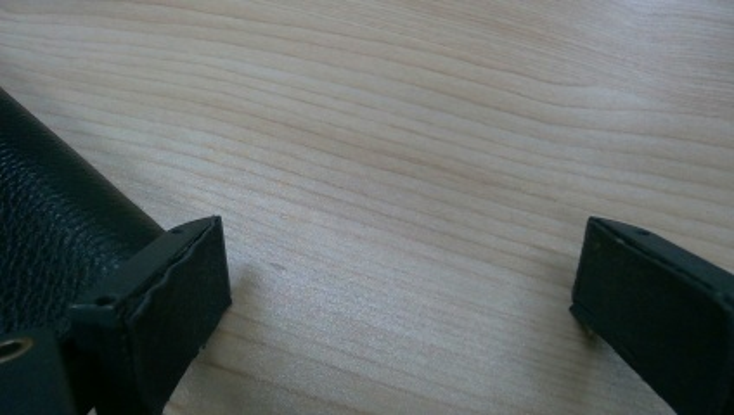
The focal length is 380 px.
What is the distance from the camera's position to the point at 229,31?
0.474 ft

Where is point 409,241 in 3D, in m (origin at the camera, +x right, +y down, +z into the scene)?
(0.012, 0.009, 0.104)

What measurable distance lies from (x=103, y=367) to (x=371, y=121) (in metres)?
0.095

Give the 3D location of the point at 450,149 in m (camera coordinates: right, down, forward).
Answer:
(0.027, -0.018, 0.118)

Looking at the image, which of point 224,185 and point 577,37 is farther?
point 577,37

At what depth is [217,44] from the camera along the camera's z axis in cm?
14.1

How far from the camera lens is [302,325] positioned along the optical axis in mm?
94

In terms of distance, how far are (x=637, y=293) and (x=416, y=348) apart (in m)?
0.048

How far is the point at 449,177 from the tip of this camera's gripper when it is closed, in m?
0.022

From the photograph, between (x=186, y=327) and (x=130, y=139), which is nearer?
(x=186, y=327)

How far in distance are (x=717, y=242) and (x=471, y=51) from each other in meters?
0.096

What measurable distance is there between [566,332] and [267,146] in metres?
0.099

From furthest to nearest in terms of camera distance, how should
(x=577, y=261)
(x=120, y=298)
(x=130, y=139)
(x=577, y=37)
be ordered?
(x=577, y=37), (x=130, y=139), (x=577, y=261), (x=120, y=298)

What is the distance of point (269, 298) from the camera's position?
9.7 centimetres

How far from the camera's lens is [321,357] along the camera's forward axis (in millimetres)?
91

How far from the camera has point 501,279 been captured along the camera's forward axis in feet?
0.325

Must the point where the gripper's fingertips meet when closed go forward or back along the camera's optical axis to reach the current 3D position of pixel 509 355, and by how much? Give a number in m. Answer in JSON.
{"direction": "back", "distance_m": 0.022}

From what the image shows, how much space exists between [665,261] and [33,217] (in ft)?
0.436

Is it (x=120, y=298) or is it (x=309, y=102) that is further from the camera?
(x=309, y=102)

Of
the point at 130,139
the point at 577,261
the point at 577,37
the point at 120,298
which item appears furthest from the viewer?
the point at 577,37

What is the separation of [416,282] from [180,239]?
5.7cm

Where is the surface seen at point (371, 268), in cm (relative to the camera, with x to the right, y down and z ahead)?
(0.1, 1.7, 10.1)

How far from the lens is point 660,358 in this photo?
0.065 meters

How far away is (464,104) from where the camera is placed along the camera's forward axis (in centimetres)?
12.6

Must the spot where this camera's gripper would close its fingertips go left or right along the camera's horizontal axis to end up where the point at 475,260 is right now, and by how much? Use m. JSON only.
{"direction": "right", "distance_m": 0.021}

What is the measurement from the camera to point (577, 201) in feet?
0.359

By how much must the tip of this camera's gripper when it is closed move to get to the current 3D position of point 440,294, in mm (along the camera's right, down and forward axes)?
(10, 16, -15)
